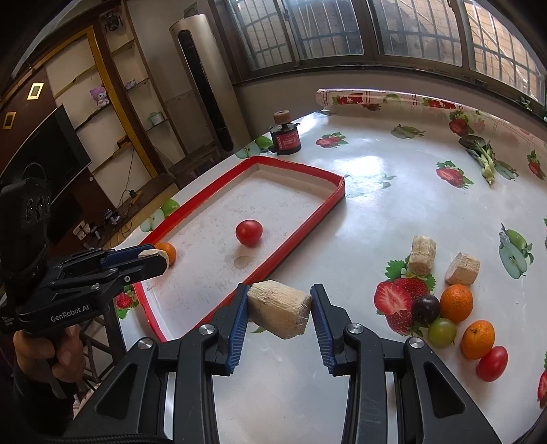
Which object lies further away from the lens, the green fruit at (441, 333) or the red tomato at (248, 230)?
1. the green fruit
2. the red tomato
2
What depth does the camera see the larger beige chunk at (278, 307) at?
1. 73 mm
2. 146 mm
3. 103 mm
3
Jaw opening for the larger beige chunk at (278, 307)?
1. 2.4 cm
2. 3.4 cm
2
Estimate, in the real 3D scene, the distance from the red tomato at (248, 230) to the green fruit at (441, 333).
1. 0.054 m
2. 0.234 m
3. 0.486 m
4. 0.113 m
2
